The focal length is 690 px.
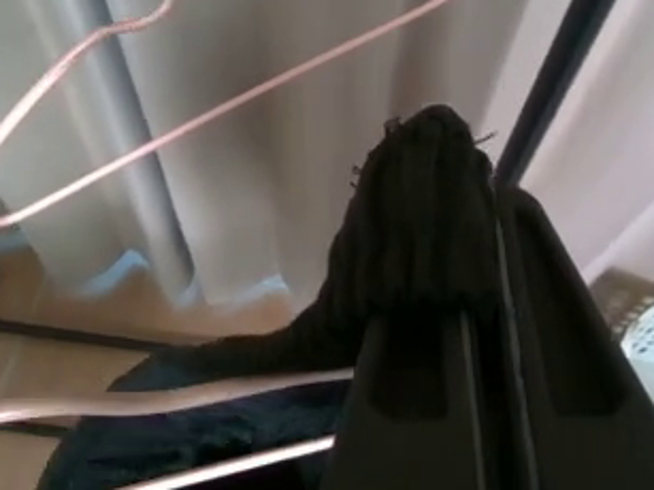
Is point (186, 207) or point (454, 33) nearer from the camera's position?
point (454, 33)

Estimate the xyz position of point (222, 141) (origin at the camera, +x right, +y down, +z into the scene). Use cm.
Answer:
(-13.0, -13.1, 89.1)

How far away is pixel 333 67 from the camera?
27.25 inches

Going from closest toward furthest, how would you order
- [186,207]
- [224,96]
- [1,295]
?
[224,96], [186,207], [1,295]

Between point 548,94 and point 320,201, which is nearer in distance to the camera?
point 548,94

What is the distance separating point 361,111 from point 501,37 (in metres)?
0.233

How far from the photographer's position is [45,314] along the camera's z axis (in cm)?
133.4

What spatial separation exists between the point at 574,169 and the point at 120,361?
875mm

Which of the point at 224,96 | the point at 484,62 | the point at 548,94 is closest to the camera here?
the point at 548,94

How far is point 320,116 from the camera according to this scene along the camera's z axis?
75.4cm

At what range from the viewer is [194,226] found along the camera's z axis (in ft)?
3.406

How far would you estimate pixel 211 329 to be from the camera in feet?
4.376

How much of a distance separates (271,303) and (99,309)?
31.5cm

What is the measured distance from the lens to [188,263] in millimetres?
1217

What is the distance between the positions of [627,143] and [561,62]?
0.460 meters

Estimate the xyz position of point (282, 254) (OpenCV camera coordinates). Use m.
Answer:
(-0.075, 0.017, 1.217)

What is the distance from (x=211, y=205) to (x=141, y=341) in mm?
419

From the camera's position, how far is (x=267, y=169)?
3.266 feet

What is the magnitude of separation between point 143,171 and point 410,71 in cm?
39.2

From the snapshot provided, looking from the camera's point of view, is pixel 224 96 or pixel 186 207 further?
pixel 186 207

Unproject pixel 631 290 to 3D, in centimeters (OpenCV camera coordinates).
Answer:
(51.4, 7.9, 111.0)

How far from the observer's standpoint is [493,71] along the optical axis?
0.637m

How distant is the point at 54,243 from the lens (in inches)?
47.59
